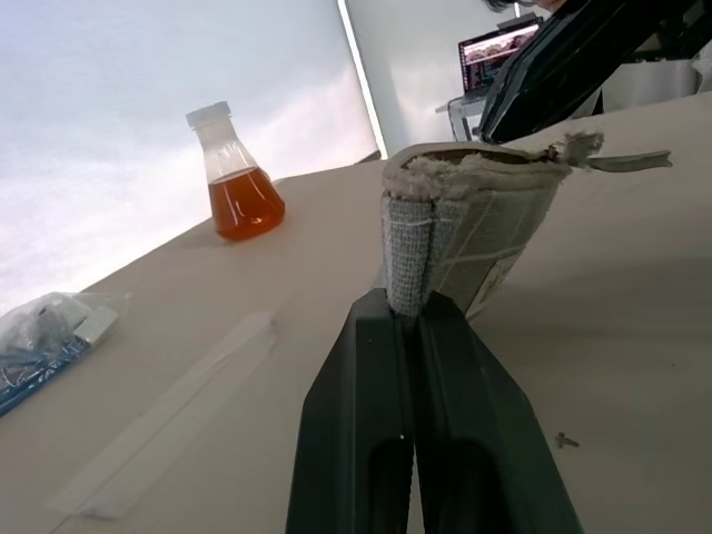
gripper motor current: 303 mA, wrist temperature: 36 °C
How far back from the lens is the pouch located at (480, 223) in centimeters? Tell me briefly.
=> Close to 9.7 centimetres.
Which one is more distant from the lens: the point at (570, 23) or the point at (68, 478)? Tell me briefly.
=> Farther: the point at (68, 478)
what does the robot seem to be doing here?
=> handling a fabric item
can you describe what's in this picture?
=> a dark gripper holds a frayed grey fabric item over a pale table, with a flask of orange-red liquid, a plastic bag and a strip of clear tape or plastic nearby, and a screen in the background.
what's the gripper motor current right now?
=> 303 mA
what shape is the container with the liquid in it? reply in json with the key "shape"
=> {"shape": "conical"}
